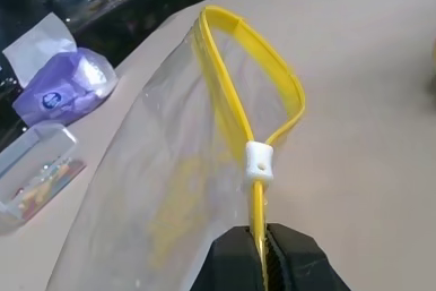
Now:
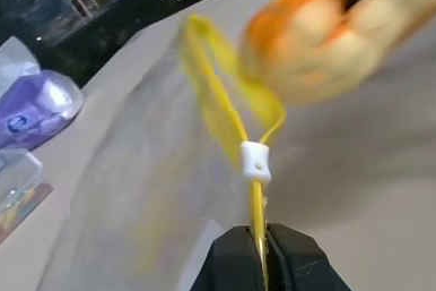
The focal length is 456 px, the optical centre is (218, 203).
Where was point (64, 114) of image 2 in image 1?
[98, 93]
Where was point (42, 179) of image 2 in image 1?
[75, 155]
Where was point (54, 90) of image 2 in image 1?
[89, 68]
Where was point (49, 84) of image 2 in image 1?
[84, 62]
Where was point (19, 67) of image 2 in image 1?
[56, 44]
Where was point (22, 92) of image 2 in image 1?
[57, 68]
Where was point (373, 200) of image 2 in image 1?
[428, 185]
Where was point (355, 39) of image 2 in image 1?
moved
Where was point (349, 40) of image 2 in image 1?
moved
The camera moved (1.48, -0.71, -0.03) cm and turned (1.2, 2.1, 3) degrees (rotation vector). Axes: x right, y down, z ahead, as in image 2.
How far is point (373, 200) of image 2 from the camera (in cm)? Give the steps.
Match in image 1: (428, 185)
Lens distortion: small
Corrected for the turn = (428, 185) rotated by (-1.2, -2.1, -3) degrees = (407, 184)
Shift in x = 407 - 373 = 34 px
Pixels from centre = 407 - 218 = 189 px
Depth = (focal length * move right - pixels from centre * move ahead) / shift = (456 * 1.48 - 189 * (-0.03)) / 34 = (674.88 - (-5.67)) / 34 = 680.55 / 34 = 20.0 cm
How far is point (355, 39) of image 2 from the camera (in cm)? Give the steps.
Match in image 1: it moved, so can't triangulate
Estimated depth: about 15.5 cm
